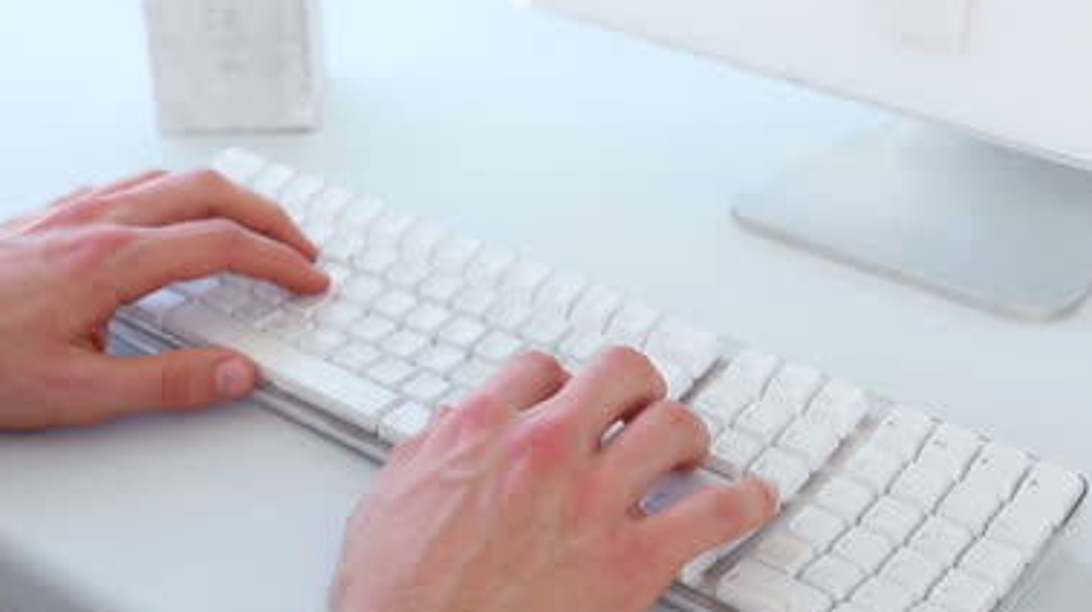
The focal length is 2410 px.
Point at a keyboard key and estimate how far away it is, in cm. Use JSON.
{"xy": [287, 368], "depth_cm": 101.5}
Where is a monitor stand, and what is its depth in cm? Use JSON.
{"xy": [954, 215], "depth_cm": 116.9}
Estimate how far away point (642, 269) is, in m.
1.133
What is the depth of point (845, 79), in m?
1.133
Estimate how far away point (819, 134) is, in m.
1.274
